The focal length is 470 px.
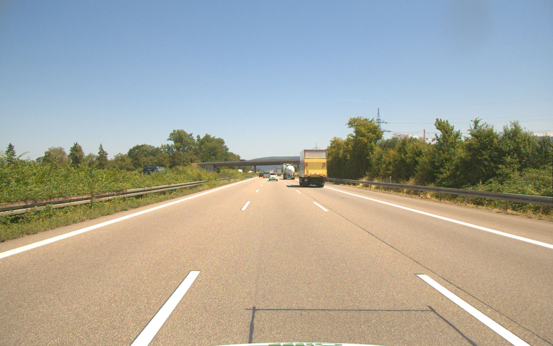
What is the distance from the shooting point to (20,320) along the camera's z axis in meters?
4.77

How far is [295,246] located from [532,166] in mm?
18653

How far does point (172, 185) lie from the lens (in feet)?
94.3

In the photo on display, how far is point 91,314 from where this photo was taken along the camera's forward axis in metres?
5.03

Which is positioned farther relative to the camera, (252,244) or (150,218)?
(150,218)

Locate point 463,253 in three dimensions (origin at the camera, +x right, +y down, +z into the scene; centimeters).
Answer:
(355, 155, 905)

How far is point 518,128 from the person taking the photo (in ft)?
94.4

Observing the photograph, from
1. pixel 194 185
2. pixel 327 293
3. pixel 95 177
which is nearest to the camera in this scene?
pixel 327 293

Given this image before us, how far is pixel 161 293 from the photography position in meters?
5.87

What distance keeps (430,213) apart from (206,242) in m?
11.1

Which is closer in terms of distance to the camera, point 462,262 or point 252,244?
point 462,262

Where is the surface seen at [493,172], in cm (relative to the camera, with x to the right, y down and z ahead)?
(1301, 16, 2847)

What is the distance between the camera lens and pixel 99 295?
5.73m

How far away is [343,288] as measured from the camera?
623 cm

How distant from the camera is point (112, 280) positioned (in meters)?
6.48

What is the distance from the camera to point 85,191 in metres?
15.5

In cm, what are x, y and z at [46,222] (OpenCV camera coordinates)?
(-606, 128, 1204)

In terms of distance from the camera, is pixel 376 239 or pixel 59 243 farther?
pixel 376 239

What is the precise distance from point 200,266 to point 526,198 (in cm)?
1579

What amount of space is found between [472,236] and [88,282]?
9.06m

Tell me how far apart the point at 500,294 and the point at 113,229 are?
9.53m

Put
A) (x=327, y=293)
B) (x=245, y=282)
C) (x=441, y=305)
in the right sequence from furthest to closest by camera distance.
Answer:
(x=245, y=282) → (x=327, y=293) → (x=441, y=305)

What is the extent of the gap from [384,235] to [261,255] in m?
4.07
